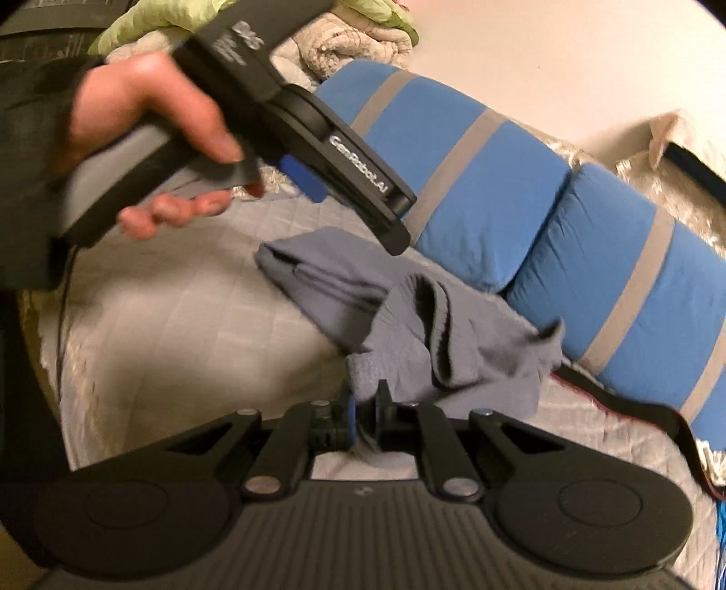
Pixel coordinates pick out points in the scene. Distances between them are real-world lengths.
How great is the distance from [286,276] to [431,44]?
99.3cm

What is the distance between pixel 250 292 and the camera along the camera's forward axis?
0.320 m

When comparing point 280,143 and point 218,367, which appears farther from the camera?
point 218,367

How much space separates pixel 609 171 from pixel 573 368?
0.369 m

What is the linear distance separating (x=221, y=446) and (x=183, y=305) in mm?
239

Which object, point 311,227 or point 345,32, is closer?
point 311,227

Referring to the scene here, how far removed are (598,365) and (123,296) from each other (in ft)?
2.088

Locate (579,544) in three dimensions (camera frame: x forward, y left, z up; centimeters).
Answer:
(3.4, -3.4, -3.6)

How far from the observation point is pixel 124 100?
10.1 cm

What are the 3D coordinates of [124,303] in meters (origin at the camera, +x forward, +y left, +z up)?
(0.239, 0.205, 0.004)

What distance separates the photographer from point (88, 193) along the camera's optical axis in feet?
0.386

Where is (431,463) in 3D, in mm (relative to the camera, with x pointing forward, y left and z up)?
(64, -15, -32)

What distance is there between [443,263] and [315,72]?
1.866 feet

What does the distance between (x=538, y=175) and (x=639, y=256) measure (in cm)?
23.0

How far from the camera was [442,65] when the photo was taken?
2.715ft

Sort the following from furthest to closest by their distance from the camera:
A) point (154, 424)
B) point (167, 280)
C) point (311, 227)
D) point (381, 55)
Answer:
point (381, 55)
point (311, 227)
point (167, 280)
point (154, 424)

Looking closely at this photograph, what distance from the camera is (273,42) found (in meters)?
0.117

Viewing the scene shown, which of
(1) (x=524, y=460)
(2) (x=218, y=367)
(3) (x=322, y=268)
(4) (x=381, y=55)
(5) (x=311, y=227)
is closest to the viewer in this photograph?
(1) (x=524, y=460)

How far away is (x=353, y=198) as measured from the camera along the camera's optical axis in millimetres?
168

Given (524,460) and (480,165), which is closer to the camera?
(524,460)

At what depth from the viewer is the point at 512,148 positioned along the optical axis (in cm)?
51.7

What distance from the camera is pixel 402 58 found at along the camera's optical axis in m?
0.837

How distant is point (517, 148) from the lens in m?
0.515
